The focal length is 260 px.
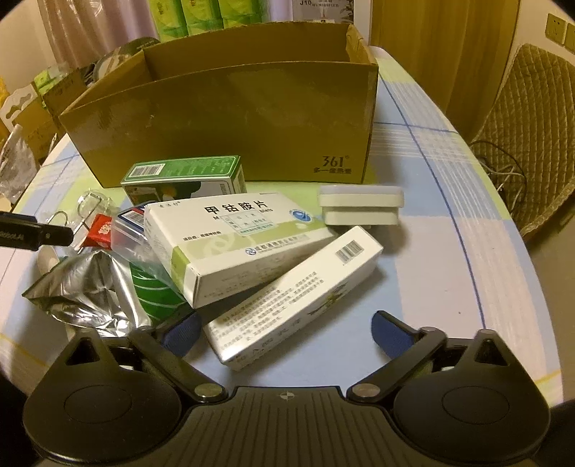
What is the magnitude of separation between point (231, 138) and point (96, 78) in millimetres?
539

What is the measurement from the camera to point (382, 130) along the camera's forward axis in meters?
0.318

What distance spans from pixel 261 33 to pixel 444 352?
0.415 metres

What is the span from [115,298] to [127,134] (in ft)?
0.547

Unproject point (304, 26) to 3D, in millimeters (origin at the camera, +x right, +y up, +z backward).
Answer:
(29, 308, -277)

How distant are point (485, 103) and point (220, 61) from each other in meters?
0.918

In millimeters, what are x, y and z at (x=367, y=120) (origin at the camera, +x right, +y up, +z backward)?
(69, 104, -196)

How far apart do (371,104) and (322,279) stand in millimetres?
143

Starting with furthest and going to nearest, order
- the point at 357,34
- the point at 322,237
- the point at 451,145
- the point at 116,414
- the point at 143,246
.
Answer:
the point at 451,145
the point at 357,34
the point at 322,237
the point at 143,246
the point at 116,414

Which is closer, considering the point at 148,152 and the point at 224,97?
the point at 224,97

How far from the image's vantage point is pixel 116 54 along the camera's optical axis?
1.384ft

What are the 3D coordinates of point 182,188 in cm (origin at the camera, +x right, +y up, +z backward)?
(-8.5, 4.8, -20.8)

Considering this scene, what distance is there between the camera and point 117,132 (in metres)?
0.217

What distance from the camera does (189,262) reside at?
0.121 metres

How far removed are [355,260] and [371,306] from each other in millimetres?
47

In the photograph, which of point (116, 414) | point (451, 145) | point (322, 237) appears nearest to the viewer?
point (116, 414)

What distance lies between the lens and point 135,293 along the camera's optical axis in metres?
0.152

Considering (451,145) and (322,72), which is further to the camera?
(451,145)

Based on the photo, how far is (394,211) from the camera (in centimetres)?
17.6

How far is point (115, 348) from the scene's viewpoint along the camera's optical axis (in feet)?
0.242

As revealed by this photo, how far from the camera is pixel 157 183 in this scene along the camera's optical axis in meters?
0.205

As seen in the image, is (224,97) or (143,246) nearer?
(143,246)

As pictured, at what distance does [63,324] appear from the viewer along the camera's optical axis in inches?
6.98
